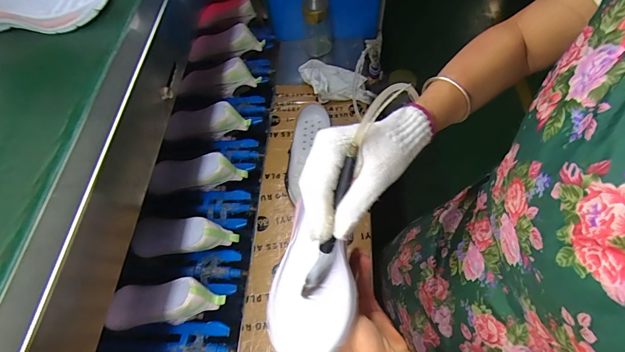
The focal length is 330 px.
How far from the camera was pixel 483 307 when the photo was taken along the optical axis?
0.35m

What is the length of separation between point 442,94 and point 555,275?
0.19 m

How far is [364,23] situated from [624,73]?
28.51 inches

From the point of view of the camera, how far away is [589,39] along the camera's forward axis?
0.22 meters

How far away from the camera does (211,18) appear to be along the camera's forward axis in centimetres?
85.7

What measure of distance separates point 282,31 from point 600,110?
0.76 m

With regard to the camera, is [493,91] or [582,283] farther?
[493,91]

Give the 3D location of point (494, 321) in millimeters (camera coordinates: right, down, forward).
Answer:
(190, 152, 341)

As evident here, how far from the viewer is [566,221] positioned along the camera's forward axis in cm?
20.3

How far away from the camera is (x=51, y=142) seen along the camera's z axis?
32.7cm

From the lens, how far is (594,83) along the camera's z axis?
0.20m

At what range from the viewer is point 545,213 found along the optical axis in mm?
223

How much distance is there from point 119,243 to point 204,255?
6.37 inches

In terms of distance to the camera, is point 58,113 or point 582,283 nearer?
point 582,283

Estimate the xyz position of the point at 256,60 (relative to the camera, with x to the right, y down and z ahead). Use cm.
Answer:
(-15.8, -32.5, 91.9)

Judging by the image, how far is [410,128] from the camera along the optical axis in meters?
0.31

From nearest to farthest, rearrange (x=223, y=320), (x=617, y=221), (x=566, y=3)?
(x=617, y=221) < (x=566, y=3) < (x=223, y=320)

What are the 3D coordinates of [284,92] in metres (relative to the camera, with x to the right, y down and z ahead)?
(-0.071, -0.206, 0.812)

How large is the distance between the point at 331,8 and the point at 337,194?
0.60 meters

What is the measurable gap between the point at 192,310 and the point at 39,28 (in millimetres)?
473

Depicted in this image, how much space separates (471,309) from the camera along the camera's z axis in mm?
363

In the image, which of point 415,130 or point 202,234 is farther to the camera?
point 202,234

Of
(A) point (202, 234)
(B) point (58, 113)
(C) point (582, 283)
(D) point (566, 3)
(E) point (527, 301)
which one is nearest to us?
(C) point (582, 283)
